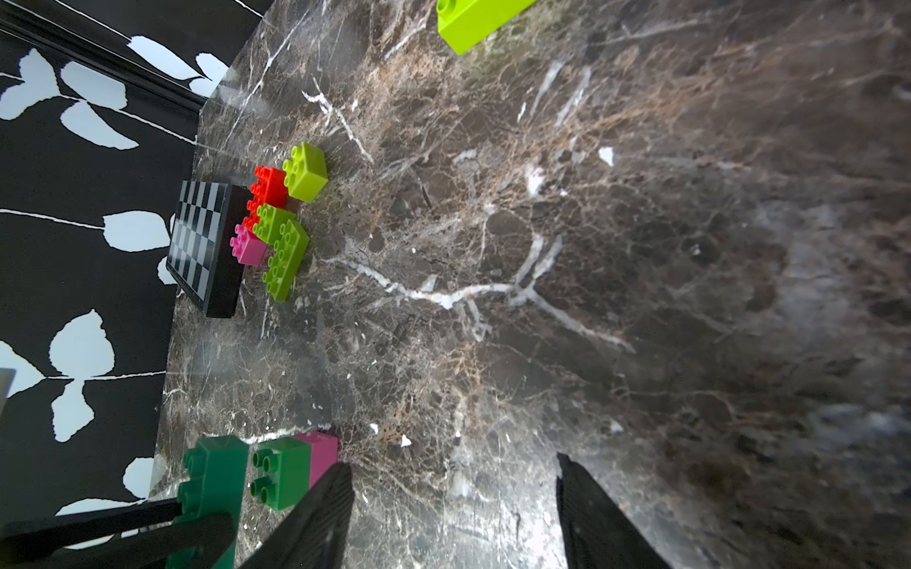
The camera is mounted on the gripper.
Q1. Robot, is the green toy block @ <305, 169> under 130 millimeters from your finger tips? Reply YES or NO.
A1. NO

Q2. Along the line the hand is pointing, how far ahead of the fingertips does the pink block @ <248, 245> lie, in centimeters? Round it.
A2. 25

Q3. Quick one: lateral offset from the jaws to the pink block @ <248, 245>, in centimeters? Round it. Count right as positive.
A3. -21

